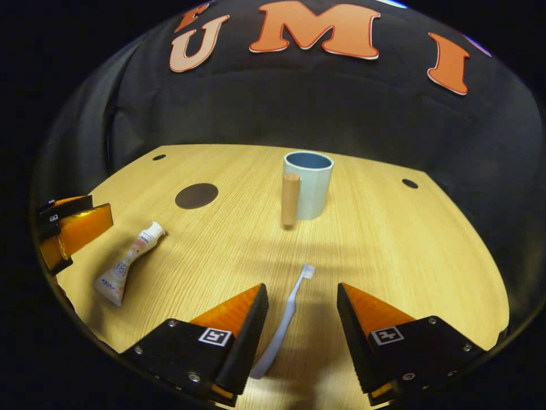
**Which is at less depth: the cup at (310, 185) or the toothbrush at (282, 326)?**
toothbrush

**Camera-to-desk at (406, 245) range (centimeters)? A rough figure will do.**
22

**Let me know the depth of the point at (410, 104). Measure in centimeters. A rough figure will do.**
31

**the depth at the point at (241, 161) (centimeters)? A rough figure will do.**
47

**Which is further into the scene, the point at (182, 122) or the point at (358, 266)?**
point at (182, 122)

